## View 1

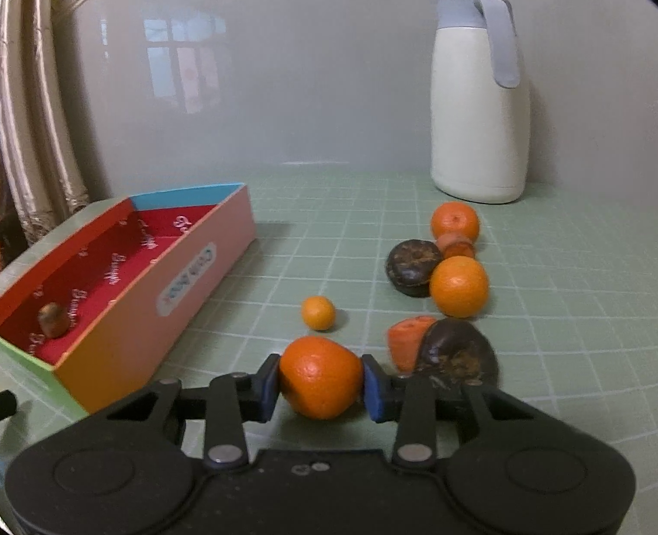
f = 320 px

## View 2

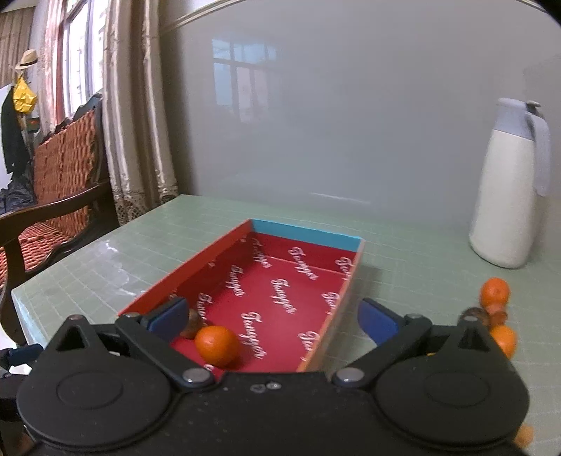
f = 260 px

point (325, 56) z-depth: 40.6 centimetres.
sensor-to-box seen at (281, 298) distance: 29.2 centimetres.
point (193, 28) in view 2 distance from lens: 50.0 centimetres.
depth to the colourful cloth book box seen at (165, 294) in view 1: 17.8 centimetres.
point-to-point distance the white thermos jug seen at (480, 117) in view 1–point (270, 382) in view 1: 32.1 centimetres.
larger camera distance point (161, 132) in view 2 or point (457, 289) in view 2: Point (161, 132) in view 2.
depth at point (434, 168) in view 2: 39.9 centimetres.
